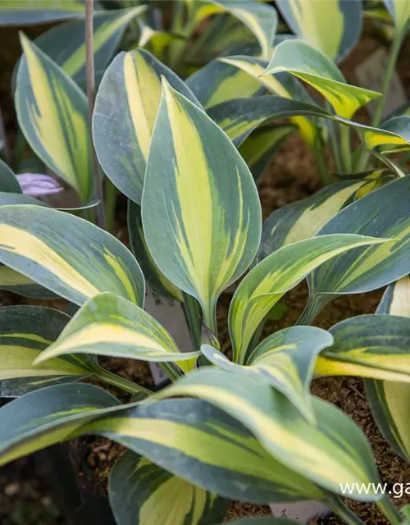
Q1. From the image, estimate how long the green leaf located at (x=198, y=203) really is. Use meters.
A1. 0.139 m

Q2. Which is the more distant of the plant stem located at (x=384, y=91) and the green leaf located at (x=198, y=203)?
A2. the plant stem

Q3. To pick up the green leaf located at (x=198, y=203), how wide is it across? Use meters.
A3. 0.065 m

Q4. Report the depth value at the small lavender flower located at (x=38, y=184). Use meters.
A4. 0.573 m

